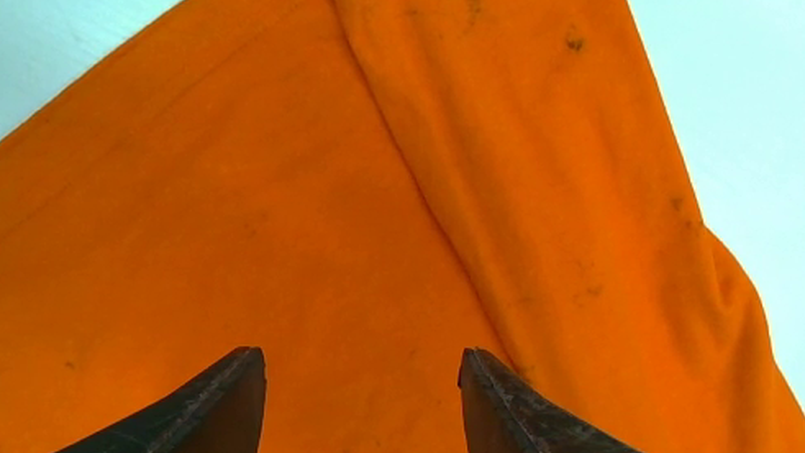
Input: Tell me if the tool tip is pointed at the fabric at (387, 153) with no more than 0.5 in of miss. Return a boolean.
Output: False
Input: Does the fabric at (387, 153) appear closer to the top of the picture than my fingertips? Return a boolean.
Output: True
